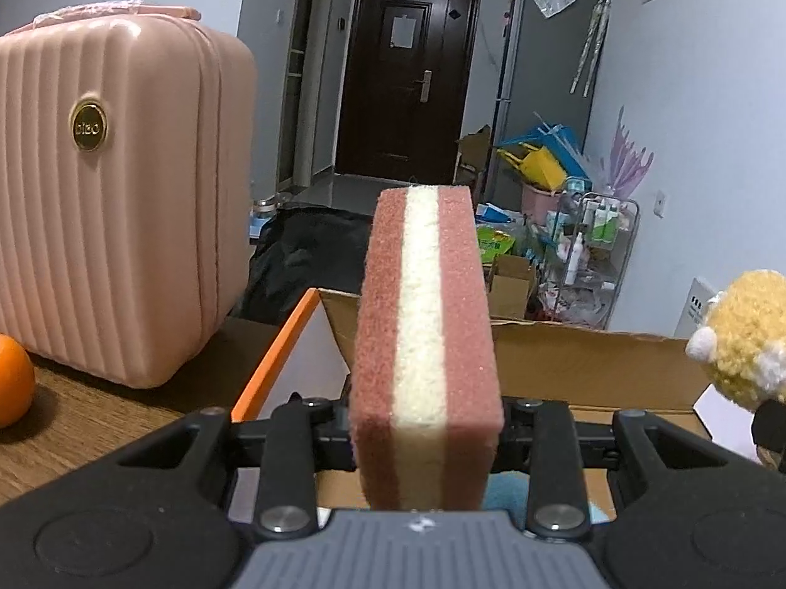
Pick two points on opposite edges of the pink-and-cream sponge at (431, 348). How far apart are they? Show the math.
Real span ≈ 3.1 cm
Opposite edges: (354, 348), (494, 348)
Span in the image = 494 − 354 = 140 px
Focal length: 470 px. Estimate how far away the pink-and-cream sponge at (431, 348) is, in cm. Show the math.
Distance from the camera = focal length × real span / span in the image = 470 × 3.1 / 140 = 10.4 cm
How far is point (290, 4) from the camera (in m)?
2.74
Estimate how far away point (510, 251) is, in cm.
252.2
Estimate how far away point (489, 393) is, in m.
0.09
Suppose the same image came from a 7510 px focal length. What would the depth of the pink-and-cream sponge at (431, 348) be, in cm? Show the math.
Distance from the camera = focal length × real span / span in the image = 7510 × 3.1 / 140 = 166.3 cm
